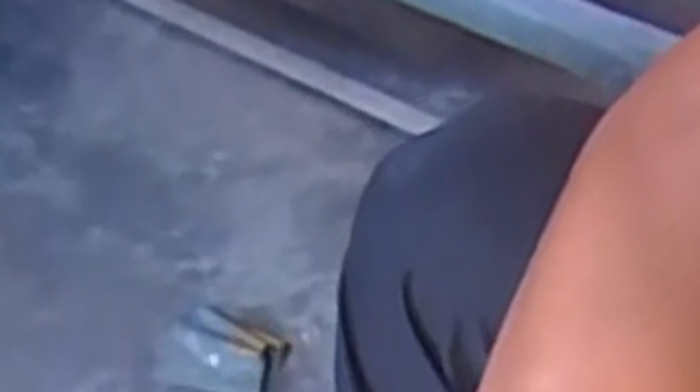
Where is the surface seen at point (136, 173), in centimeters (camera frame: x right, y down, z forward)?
(-17.1, -1.8, 103.6)

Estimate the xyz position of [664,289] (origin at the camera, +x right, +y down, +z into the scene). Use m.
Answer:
(0.074, 0.022, 0.308)

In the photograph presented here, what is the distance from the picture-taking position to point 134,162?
104.0 cm

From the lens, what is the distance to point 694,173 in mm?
322

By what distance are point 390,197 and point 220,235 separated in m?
0.558

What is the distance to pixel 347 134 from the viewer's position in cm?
108.6

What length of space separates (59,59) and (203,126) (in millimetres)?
159

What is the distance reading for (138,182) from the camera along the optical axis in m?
1.031

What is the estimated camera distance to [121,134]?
106.2 cm

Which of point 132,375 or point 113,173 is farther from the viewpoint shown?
point 113,173

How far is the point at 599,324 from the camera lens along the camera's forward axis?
1.010 ft

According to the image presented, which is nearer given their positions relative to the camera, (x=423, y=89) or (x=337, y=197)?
(x=423, y=89)

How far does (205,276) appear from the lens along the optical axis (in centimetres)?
96.5

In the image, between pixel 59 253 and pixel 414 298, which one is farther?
pixel 59 253

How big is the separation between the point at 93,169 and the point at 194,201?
0.101m

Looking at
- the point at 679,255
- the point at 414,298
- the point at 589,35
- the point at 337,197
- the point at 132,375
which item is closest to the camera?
the point at 679,255

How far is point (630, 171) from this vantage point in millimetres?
338

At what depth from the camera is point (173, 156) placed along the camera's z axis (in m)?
1.045

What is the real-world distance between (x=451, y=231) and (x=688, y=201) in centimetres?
11.8

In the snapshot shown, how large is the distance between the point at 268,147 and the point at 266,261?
11.9 centimetres

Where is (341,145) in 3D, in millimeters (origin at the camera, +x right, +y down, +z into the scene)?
(-7, -42, 1074)

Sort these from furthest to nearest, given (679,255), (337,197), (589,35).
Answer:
(337,197), (589,35), (679,255)

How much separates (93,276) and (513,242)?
23.53 inches
